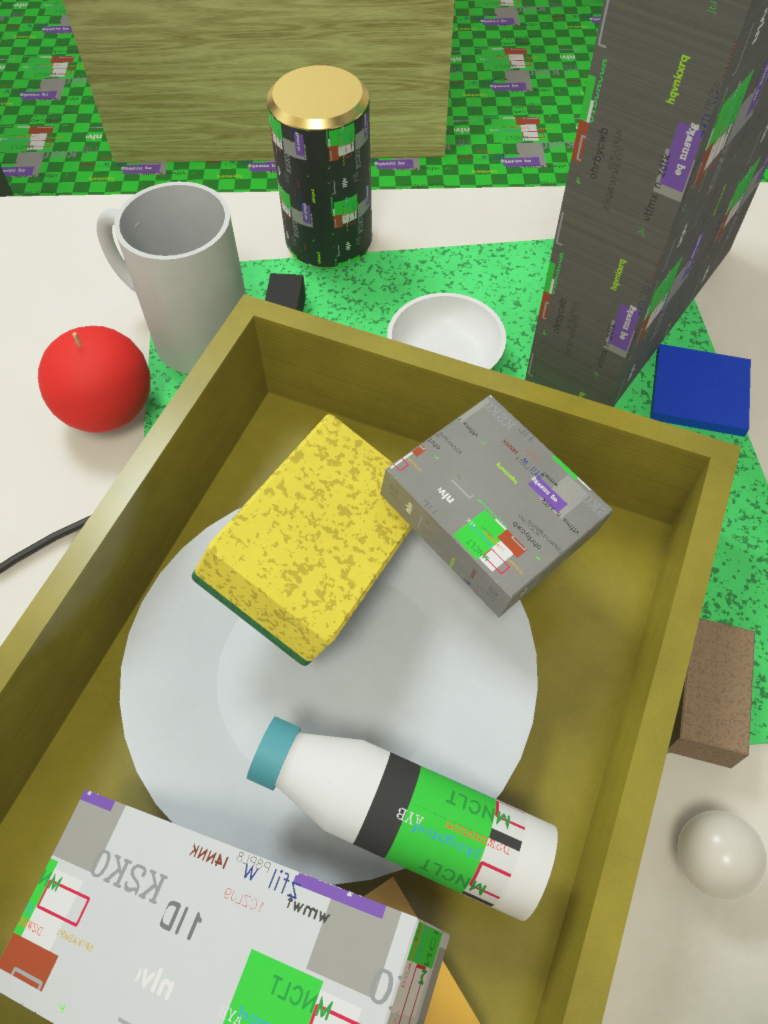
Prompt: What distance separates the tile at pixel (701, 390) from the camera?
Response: 55.9 cm

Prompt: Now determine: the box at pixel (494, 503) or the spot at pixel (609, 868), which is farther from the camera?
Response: the box at pixel (494, 503)

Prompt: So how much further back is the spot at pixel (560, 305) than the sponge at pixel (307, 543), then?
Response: 9.0 cm

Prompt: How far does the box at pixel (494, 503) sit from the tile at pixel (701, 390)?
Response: 22.0 cm

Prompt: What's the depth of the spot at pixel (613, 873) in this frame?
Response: 34.4 cm

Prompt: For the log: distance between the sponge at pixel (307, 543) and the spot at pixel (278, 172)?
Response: 29.8 cm

